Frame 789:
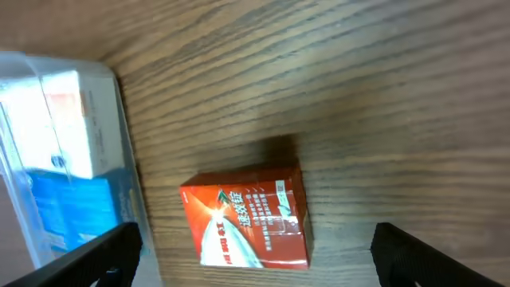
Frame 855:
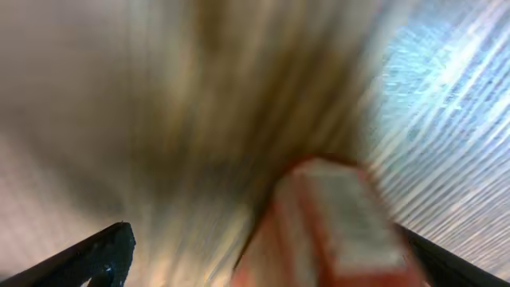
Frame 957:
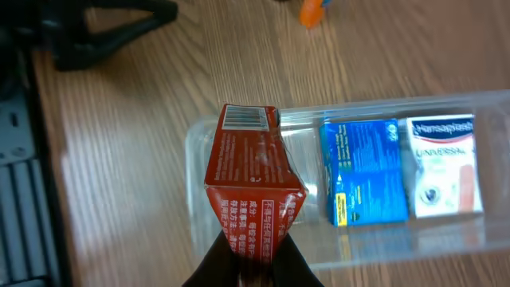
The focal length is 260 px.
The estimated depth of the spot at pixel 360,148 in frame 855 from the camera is three inches.
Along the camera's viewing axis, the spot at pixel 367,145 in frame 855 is three inches out.
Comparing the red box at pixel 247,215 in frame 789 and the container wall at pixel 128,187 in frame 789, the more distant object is the container wall.
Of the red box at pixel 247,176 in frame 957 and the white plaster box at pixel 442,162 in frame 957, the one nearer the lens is the red box.
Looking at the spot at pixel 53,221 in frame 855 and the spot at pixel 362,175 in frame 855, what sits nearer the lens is the spot at pixel 362,175 in frame 855.
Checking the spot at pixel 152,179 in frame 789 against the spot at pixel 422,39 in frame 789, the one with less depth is the spot at pixel 422,39 in frame 789.
